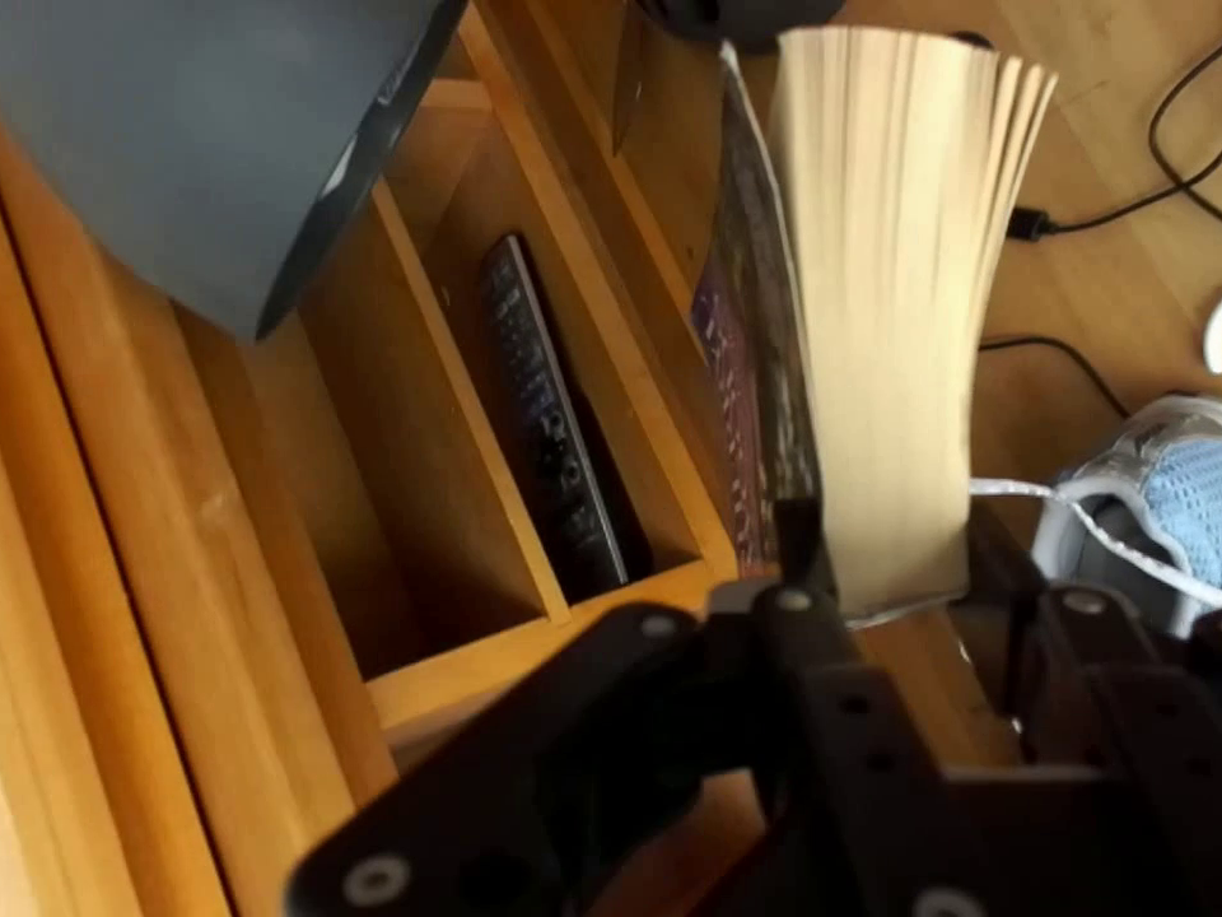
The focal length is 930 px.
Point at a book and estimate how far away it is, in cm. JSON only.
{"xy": [892, 154], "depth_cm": 14.5}
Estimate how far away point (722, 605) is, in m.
0.13
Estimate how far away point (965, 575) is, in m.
0.15
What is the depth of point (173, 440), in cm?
27.0
